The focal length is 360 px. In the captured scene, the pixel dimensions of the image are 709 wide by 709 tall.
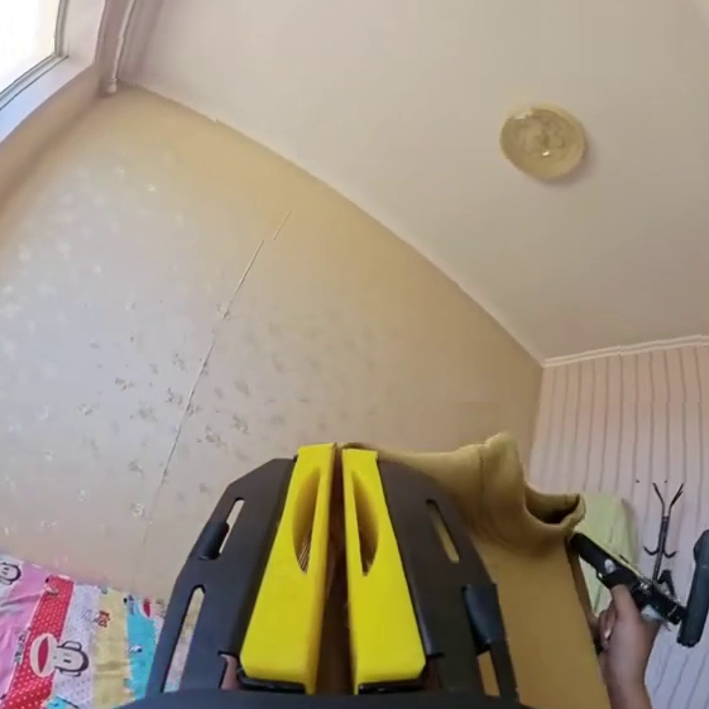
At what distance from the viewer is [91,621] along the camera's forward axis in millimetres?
724

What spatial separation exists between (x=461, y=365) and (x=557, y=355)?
1.110 meters

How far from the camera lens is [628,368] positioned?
7.555 ft

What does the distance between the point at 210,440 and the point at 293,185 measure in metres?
1.476

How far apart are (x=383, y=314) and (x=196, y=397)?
1126 millimetres

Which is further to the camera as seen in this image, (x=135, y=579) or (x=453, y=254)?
(x=453, y=254)

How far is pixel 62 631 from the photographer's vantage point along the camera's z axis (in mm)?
596

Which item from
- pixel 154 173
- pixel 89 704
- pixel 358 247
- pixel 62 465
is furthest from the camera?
pixel 358 247

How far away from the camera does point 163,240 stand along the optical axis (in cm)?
152.3

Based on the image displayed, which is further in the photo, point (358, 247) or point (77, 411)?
point (358, 247)

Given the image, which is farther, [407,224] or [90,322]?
[407,224]

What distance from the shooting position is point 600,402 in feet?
7.753

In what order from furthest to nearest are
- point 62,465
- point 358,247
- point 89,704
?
point 358,247
point 62,465
point 89,704

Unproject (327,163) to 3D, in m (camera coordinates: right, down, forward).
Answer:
(-0.143, -1.124, 1.991)

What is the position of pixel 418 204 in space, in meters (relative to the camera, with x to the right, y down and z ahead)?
(0.375, -0.905, 2.072)

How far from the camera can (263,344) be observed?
1656mm

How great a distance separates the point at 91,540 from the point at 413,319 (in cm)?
202.7

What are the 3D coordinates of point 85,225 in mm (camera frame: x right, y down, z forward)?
(-1184, -670, 1337)

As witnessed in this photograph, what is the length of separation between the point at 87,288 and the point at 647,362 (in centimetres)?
343.3

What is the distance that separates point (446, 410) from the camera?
7.127 ft

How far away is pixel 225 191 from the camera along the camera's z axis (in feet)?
5.736

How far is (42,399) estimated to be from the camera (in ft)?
3.569

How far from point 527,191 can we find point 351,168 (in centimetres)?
95.5
